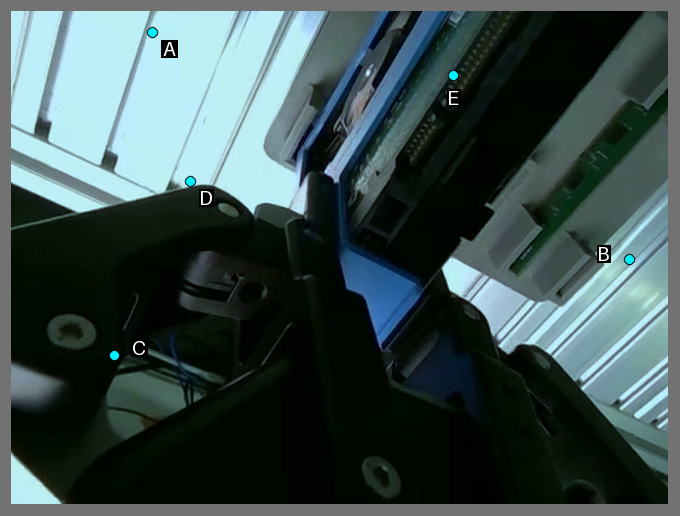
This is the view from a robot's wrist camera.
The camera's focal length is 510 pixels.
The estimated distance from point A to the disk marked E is 0.211 m.
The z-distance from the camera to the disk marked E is 0.108 m.
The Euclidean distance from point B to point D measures 0.278 m.
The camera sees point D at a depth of 0.304 m.
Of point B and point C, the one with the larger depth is point B.
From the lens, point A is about 0.263 m away.
